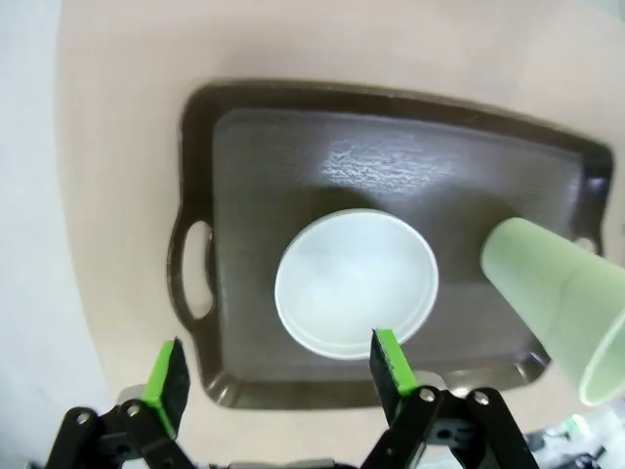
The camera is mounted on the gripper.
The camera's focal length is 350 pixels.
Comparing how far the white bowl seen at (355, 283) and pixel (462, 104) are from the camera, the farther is the white bowl seen at (355, 283).
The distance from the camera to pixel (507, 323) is 32.9 cm.
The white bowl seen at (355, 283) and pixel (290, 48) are 18.9 cm apart.
